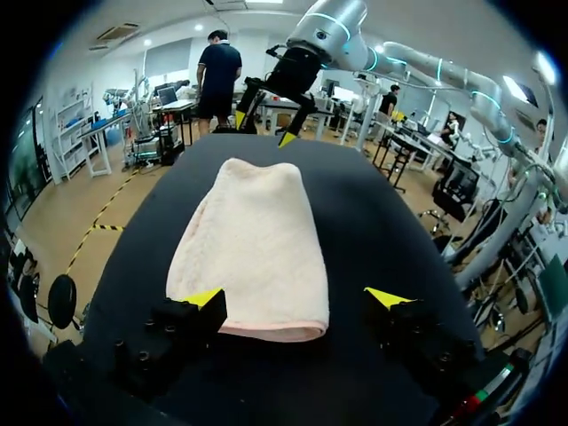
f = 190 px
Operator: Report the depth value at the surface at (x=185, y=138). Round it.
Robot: 228 centimetres
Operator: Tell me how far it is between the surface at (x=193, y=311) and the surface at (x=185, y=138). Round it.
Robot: 295 centimetres
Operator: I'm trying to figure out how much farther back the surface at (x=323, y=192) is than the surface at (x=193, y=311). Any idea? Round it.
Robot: 37 centimetres
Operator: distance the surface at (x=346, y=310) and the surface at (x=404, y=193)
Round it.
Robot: 257 centimetres
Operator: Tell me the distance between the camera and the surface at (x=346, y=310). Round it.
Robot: 23 centimetres
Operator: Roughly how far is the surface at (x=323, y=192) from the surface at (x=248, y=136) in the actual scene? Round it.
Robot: 43 centimetres
